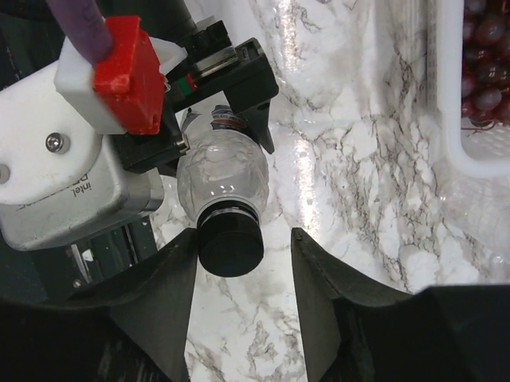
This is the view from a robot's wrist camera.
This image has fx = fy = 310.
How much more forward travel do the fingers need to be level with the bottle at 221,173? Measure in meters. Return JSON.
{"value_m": 0.031}

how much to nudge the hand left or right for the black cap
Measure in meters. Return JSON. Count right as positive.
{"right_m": -0.005}

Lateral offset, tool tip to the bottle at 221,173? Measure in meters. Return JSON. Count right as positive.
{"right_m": -0.012}

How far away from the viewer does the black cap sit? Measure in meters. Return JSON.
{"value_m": 0.133}

